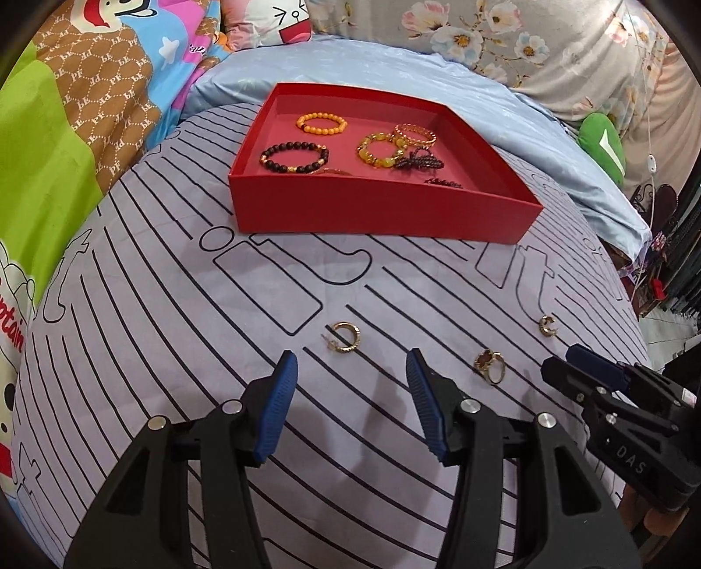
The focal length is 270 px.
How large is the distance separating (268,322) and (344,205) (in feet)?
0.280

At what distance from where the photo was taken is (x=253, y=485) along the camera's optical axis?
0.316 feet

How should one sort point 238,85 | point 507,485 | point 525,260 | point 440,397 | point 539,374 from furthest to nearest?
point 238,85, point 525,260, point 539,374, point 507,485, point 440,397

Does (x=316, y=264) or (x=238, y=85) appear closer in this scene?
(x=316, y=264)

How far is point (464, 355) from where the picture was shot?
152mm

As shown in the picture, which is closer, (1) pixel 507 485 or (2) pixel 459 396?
(2) pixel 459 396

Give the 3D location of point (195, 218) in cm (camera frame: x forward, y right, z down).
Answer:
(18.0, -12.0, -5.1)

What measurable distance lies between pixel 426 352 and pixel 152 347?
16.1 cm

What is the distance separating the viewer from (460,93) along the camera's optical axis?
1.518ft

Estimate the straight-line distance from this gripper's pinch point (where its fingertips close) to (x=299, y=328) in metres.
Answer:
0.034

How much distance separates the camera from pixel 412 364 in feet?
0.366

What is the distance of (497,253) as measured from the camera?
0.208 metres

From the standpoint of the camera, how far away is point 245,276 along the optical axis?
0.159 meters

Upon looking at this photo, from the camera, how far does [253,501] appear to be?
91 mm

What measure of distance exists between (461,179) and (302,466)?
0.302 meters

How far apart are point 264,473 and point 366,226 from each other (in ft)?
0.540

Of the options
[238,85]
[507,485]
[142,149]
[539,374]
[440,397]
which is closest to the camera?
[440,397]

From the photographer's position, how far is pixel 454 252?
7.80 inches

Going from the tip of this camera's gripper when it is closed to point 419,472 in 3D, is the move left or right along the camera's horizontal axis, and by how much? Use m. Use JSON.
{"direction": "right", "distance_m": 0.036}

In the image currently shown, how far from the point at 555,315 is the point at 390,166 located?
0.212 m

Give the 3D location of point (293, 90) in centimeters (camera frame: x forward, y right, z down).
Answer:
(27.8, -7.4, -25.3)

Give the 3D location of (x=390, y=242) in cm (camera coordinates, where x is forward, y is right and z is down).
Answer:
(19.3, 2.9, -3.1)

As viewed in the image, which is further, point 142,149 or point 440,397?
point 142,149

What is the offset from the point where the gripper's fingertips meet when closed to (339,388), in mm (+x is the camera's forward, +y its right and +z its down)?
(2, -5, 19)

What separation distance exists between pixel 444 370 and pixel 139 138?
0.399m

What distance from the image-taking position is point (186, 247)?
164 mm

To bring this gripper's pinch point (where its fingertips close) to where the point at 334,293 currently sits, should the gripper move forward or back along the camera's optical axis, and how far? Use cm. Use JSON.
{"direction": "forward", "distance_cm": 3.2}
